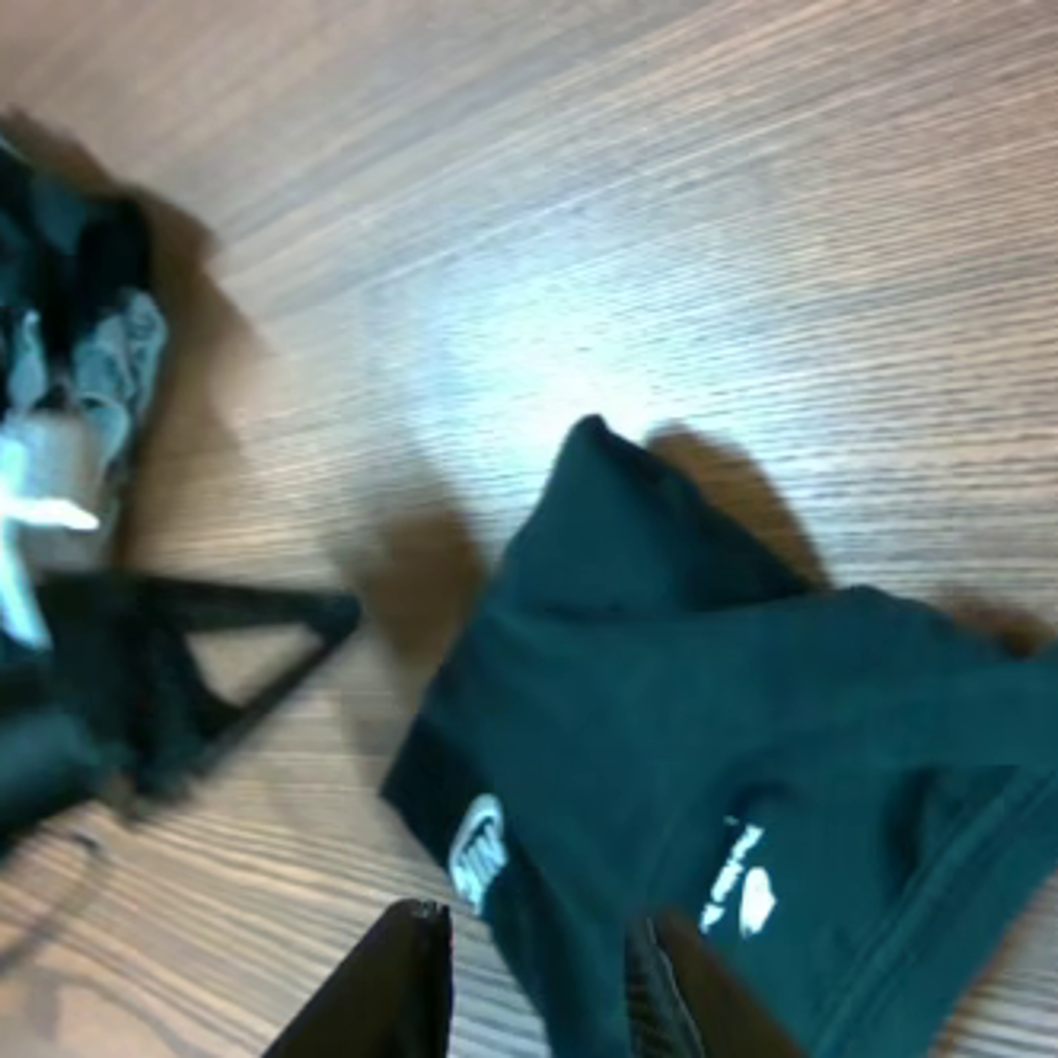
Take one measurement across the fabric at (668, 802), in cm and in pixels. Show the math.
Actual span ≈ 18.0 cm
Endpoints: (437, 674), (974, 973)
Span in the image = √((974 − 437)² + (973 − 674)²) = 615 px
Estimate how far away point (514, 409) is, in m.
0.355
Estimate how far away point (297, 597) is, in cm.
34.9
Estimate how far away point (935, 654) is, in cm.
24.0
